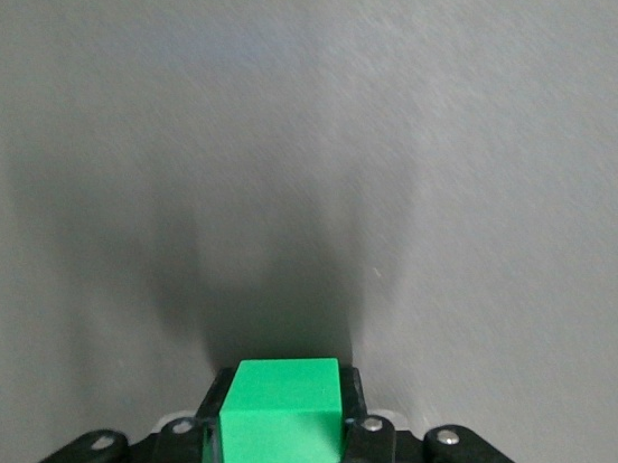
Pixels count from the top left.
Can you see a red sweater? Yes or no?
No

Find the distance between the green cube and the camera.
0.116 metres

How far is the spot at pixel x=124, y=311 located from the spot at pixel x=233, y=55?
0.095 metres

